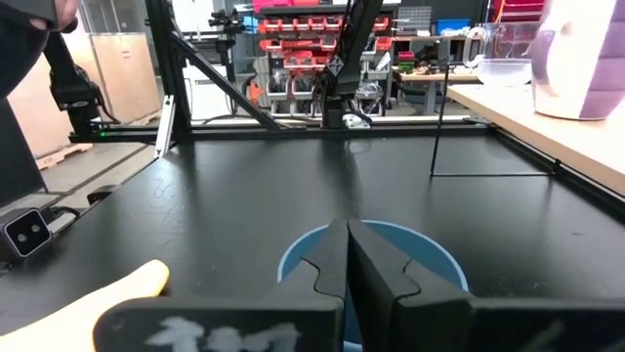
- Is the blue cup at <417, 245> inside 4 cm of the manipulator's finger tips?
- no
